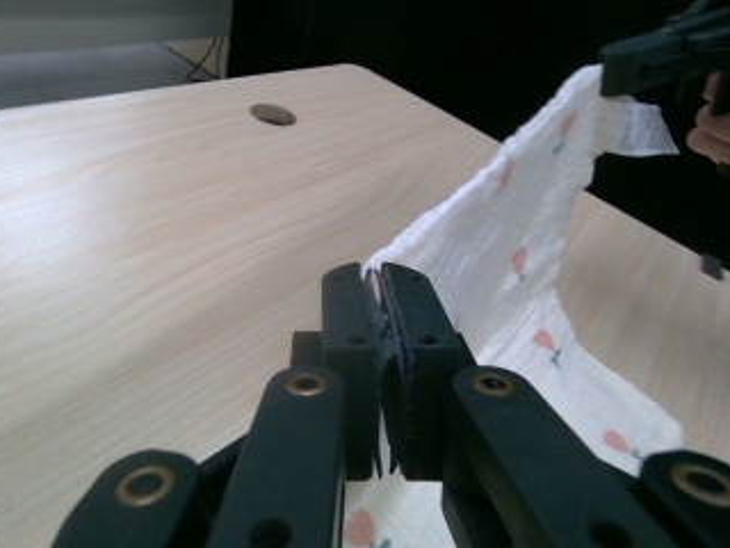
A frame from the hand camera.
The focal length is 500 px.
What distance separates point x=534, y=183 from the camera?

The range from the camera to point x=534, y=183 is 10 inches.

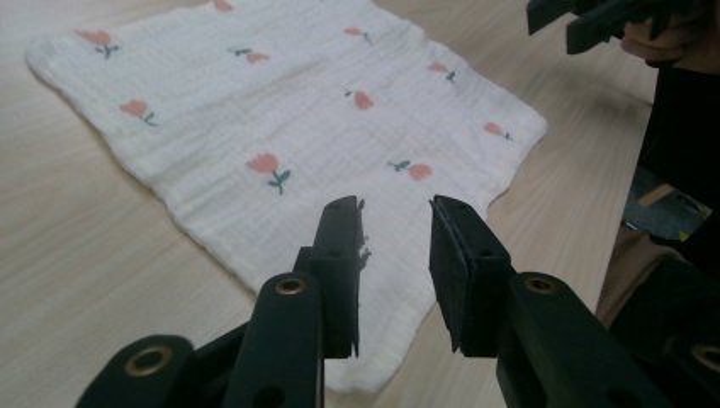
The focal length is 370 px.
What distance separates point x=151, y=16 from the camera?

The range from the camera to point x=151, y=16 is 11 inches.

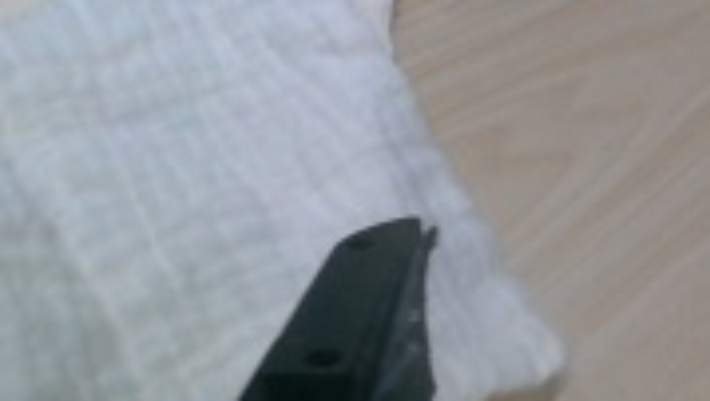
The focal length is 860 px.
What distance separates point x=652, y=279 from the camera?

The range from the camera to point x=652, y=279 is 9 inches.

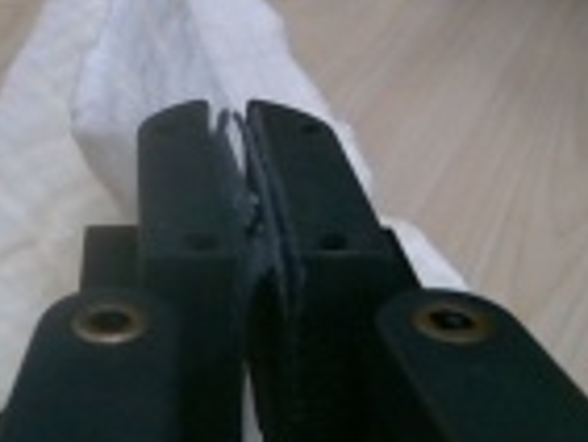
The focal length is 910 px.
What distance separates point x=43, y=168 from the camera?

The range from the camera to point x=43, y=168 is 8 inches.

